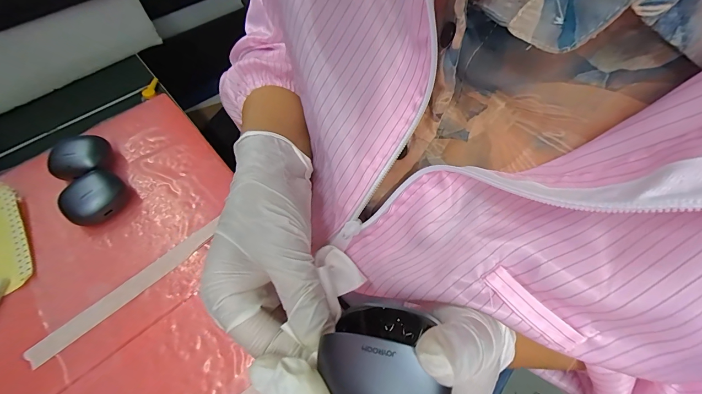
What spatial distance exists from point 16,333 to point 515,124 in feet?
1.350

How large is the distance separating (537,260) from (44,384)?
36.4cm

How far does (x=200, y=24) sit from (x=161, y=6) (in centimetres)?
21.1

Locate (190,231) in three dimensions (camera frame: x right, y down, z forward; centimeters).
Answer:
(-16.1, 3.5, 31.5)

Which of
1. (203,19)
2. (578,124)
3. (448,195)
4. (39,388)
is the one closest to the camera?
(578,124)

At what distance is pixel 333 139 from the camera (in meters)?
0.201

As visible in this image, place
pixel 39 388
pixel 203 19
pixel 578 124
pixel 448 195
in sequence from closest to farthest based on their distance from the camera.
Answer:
pixel 578 124
pixel 448 195
pixel 39 388
pixel 203 19

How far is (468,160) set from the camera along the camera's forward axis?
0.180 metres

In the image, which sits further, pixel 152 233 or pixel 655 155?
pixel 152 233

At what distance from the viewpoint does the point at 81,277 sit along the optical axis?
0.957 ft

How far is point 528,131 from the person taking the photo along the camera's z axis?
0.157 metres

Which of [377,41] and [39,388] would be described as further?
[39,388]

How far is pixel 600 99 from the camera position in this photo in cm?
12.9

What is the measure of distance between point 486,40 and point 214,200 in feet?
0.954

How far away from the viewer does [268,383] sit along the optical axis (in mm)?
136

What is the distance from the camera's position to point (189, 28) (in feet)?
3.688

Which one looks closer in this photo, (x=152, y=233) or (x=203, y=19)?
(x=152, y=233)

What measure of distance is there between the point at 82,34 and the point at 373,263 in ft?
1.617

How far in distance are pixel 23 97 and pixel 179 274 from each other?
353mm

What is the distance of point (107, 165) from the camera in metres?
0.337

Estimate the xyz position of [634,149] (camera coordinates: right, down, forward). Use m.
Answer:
(0.107, -0.018, 0.118)

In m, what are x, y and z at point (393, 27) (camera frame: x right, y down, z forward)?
(0.024, -0.095, 0.176)

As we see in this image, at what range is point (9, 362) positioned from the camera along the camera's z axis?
255mm
